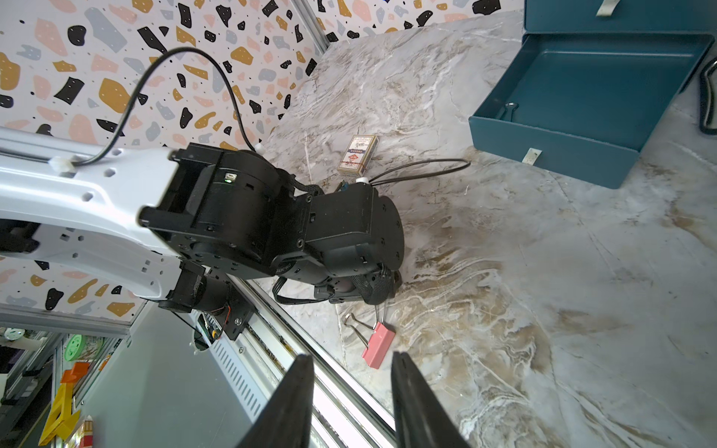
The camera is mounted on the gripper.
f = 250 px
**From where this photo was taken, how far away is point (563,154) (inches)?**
12.0

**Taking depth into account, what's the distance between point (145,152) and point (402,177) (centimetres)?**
36.9

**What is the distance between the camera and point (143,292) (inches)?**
15.3

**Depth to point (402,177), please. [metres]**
0.457

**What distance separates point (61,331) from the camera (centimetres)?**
59.3

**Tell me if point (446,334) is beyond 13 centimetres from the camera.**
Yes.

